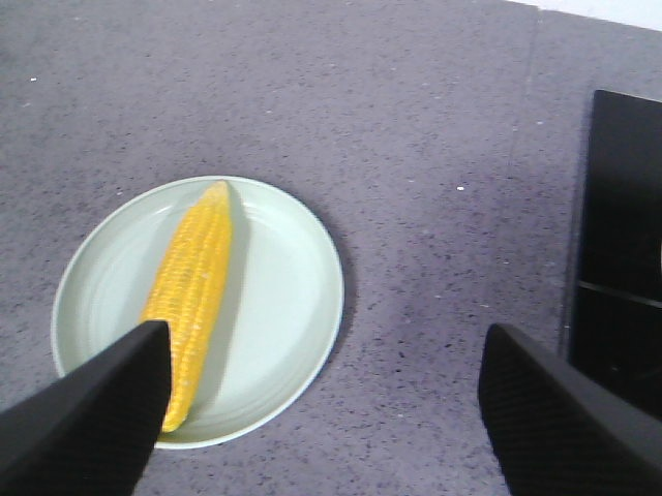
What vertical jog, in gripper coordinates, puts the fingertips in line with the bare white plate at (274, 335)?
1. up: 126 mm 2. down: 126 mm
2
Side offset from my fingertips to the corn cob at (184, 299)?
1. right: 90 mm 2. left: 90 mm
2
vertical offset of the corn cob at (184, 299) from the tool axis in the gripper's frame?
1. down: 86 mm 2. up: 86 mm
1
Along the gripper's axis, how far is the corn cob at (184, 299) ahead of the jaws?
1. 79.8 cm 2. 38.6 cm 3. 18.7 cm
3
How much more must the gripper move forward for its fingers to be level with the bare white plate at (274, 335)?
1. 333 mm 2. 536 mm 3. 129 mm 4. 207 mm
4
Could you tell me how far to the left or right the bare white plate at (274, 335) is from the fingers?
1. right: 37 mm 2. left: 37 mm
2
